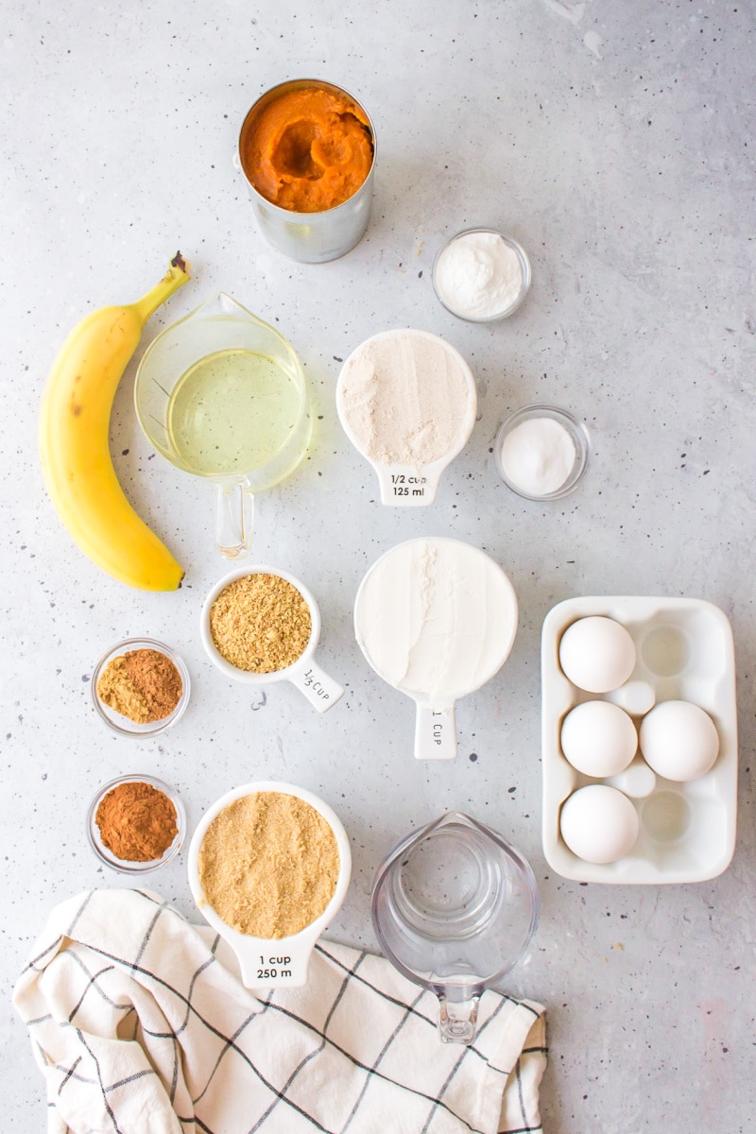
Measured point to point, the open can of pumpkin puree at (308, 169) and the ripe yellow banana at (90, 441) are 201 mm apart.
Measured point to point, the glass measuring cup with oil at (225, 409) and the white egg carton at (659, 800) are 339 mm apart.
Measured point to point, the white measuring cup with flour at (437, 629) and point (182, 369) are 217 mm apart.
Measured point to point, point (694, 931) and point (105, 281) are 530 mm apart.
